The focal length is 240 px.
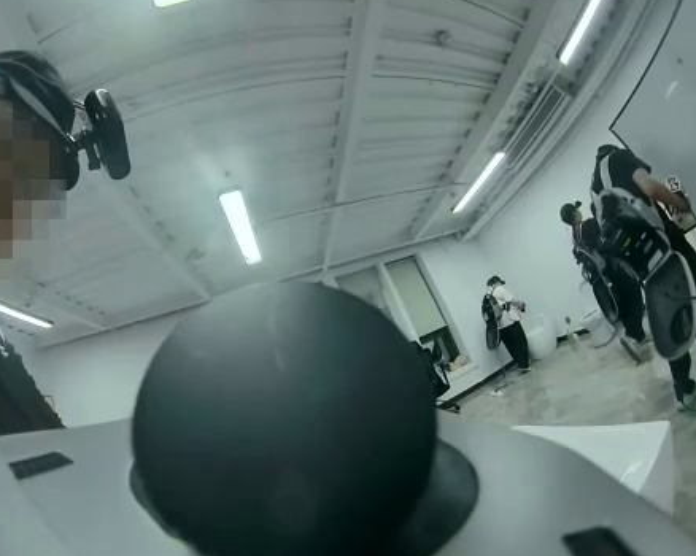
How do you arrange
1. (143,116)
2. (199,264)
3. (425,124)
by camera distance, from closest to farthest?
(143,116)
(425,124)
(199,264)

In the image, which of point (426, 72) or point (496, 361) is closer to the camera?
point (426, 72)

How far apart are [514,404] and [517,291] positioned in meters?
2.375

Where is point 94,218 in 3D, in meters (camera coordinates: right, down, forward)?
(-2.179, -0.525, 1.367)

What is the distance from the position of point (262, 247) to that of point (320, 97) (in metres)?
1.925

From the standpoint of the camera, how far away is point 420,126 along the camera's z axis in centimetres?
213.5

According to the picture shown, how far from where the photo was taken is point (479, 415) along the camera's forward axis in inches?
98.46

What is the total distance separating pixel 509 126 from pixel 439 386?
3491mm

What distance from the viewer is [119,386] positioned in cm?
246.2

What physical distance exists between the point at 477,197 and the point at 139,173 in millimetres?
4524

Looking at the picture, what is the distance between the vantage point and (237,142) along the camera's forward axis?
1545mm

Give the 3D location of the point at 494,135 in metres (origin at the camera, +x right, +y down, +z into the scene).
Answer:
(1.936, -1.784, 2.634)

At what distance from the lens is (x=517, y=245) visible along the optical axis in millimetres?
3820

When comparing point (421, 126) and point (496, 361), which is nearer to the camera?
point (421, 126)

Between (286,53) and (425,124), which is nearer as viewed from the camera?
(286,53)

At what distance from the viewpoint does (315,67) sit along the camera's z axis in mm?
1288

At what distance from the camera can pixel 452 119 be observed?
2.193 m

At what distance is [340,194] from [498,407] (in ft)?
9.814

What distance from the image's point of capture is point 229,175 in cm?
177.8

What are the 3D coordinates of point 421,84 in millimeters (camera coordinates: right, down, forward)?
(679, -1619, 1699)

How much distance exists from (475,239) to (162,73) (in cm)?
537.1

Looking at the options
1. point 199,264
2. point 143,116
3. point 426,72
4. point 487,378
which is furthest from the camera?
point 487,378

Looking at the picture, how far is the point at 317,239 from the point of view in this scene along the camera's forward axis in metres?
3.299
